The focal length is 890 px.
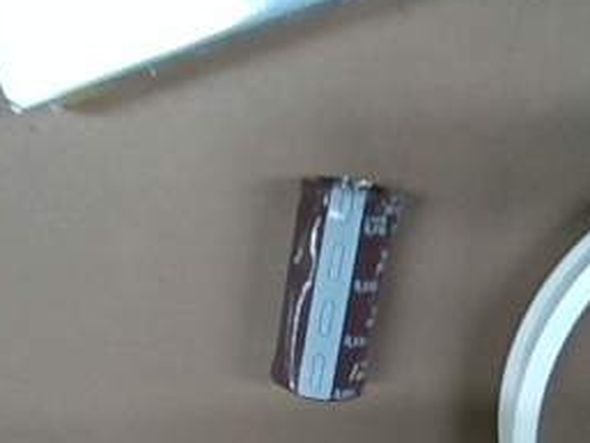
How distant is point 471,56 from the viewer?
10.51 inches

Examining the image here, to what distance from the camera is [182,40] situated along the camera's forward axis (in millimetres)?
233

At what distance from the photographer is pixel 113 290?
0.282 metres

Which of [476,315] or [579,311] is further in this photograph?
[476,315]

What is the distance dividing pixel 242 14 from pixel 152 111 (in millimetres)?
55

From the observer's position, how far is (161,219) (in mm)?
278

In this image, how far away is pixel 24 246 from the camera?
0.281 metres

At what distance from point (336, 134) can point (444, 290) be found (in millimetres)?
58

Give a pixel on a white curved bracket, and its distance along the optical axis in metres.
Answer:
(545, 361), 0.253 metres

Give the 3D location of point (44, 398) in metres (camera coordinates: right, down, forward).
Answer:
(-0.082, 0.058, 0.288)

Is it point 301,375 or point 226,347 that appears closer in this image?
point 301,375

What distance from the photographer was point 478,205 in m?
0.273

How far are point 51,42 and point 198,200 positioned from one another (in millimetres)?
66

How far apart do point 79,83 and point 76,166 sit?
46mm

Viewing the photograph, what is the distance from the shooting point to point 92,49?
23.4cm

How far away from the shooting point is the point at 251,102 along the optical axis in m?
0.272

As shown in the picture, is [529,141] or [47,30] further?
[529,141]

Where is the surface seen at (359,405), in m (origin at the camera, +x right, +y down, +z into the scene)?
(0.021, 0.060, 0.284)
